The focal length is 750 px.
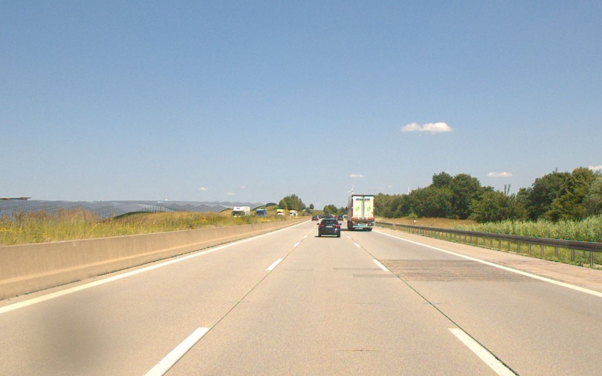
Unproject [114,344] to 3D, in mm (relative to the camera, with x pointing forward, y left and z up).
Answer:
(9074, 2229, -1786)

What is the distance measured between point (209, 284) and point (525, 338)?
9.03 meters

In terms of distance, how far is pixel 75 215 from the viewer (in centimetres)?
1938

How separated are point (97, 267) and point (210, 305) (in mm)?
7403

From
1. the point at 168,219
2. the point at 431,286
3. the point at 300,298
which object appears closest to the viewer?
the point at 300,298

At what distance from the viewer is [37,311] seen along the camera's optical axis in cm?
1233

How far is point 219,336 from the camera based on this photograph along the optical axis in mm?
9658

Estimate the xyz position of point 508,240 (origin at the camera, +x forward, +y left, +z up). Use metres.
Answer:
(43.48, -12.23, -2.96)

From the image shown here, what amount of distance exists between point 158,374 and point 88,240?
41.1ft

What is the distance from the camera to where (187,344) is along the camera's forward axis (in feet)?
29.7

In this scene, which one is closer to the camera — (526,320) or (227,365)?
(227,365)

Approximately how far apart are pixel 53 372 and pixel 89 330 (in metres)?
2.79

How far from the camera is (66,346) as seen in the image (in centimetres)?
898

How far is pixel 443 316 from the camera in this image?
1165 cm

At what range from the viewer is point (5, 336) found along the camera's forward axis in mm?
9821

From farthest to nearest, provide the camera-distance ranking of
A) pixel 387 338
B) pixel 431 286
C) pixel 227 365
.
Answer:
1. pixel 431 286
2. pixel 387 338
3. pixel 227 365

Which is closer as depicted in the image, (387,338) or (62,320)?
(387,338)

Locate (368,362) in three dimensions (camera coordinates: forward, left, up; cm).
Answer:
(794, -72, -178)

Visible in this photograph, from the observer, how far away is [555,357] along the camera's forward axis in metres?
8.25

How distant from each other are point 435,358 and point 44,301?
8285mm

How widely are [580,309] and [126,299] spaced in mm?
8171

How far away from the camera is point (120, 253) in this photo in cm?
2195
